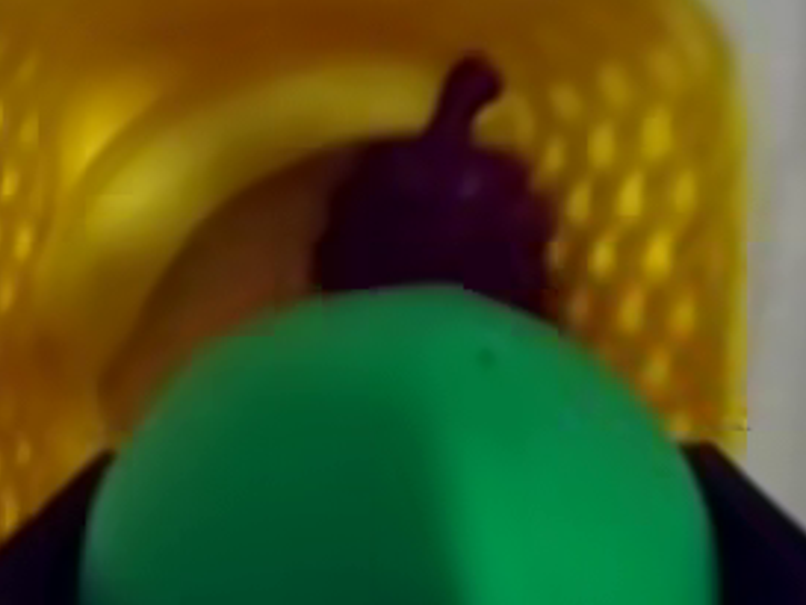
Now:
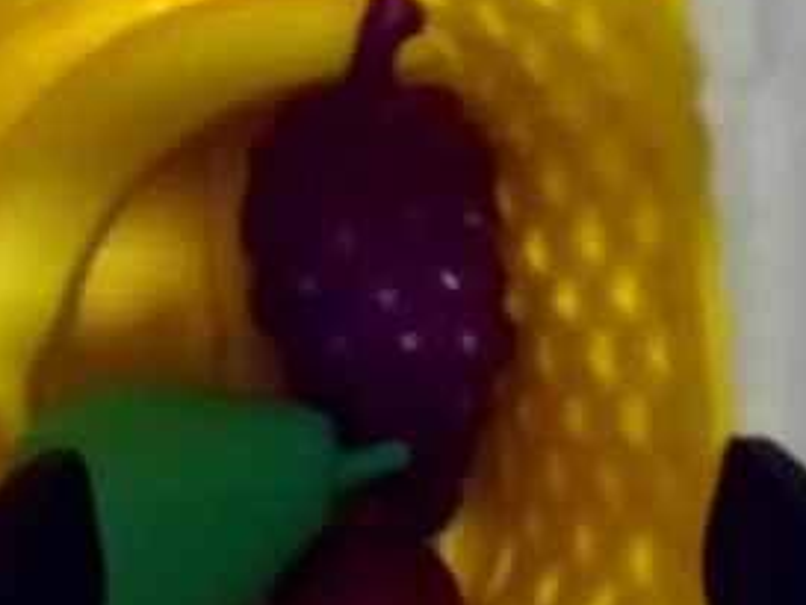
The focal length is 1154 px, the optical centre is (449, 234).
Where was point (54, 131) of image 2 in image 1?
[154, 144]
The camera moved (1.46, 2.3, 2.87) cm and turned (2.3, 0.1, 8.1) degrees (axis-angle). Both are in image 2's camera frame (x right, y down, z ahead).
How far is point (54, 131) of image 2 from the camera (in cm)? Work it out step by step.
Same point in image 1: (154, 144)
Lens distortion: too large to triangulate
Depth ≈ 25.3 cm
